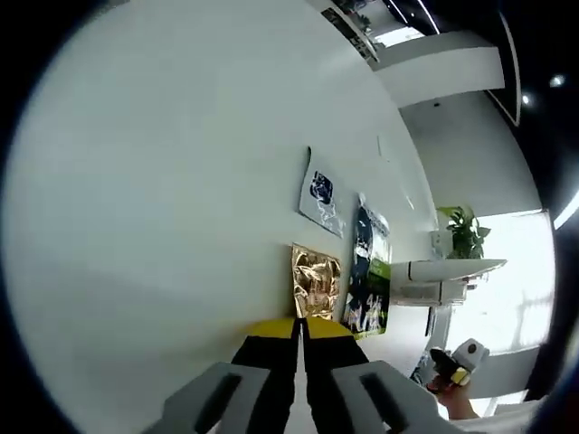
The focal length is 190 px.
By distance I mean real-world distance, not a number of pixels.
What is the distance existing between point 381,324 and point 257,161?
0.766ft

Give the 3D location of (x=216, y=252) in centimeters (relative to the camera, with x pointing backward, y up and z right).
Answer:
(-9.2, -1.2, -4.2)

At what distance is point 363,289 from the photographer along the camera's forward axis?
183 millimetres

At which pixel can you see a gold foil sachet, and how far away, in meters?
[316,281], 0.134 meters

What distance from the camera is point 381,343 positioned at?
23.3cm

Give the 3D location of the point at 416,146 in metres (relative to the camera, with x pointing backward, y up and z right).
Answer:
(-2.303, 1.269, 1.807)

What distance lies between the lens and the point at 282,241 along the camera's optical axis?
124 millimetres

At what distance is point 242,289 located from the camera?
100mm

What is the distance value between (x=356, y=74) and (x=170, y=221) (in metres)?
0.489

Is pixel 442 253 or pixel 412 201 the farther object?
pixel 442 253

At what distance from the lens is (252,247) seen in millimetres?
107

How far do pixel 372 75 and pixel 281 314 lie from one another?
0.770 m

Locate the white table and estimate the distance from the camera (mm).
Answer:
(164, 207), 74 mm

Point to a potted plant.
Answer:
[464, 230]

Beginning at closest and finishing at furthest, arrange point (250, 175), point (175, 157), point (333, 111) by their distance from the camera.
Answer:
point (175, 157), point (250, 175), point (333, 111)

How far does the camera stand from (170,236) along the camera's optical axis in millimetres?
75

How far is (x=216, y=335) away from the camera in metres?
0.083

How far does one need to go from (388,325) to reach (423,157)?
284.7 centimetres

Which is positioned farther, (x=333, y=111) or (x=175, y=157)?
(x=333, y=111)

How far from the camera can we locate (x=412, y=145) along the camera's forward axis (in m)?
0.773
